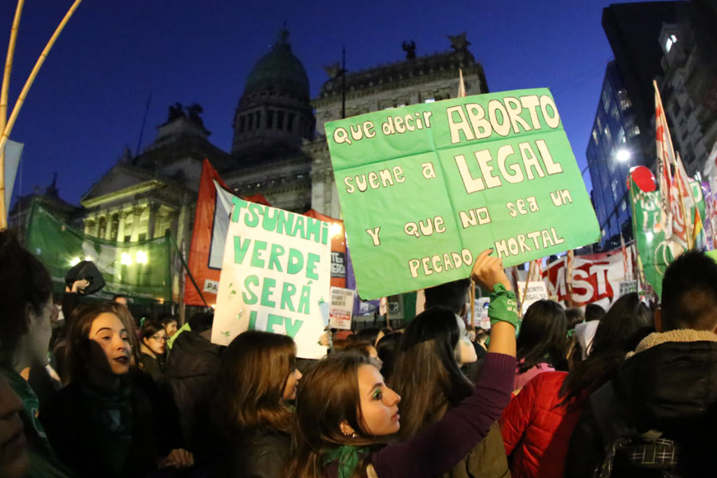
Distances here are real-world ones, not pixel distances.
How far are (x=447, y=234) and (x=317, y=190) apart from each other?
3414 cm

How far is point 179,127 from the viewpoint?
2289 inches

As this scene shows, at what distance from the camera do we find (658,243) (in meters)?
9.58

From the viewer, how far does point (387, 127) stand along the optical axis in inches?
131

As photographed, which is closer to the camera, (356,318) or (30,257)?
(30,257)

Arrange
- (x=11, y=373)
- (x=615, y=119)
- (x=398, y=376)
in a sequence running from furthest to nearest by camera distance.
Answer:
(x=615, y=119)
(x=398, y=376)
(x=11, y=373)

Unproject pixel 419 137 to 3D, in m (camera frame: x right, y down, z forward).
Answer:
(0.40, -0.65, 3.28)

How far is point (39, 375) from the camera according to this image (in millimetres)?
2690

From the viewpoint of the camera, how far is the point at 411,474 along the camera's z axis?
5.79 feet

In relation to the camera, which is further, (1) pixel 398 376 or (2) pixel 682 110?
(2) pixel 682 110

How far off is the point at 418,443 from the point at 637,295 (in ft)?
5.96

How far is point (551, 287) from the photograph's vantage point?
45.5 ft

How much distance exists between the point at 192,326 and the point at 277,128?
180ft

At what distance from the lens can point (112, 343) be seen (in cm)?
283

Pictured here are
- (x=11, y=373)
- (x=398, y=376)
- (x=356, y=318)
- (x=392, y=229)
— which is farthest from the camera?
(x=356, y=318)

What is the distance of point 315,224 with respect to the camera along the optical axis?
480cm

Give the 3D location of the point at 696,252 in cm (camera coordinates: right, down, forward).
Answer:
(157, 6, 236)

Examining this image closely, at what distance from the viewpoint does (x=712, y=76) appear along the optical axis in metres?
37.8

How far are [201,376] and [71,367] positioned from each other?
0.94 m

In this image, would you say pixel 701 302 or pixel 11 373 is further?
pixel 701 302

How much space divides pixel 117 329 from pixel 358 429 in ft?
5.31

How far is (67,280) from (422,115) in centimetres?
358

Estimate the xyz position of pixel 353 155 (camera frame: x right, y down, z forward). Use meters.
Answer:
(-0.03, -0.53, 3.23)
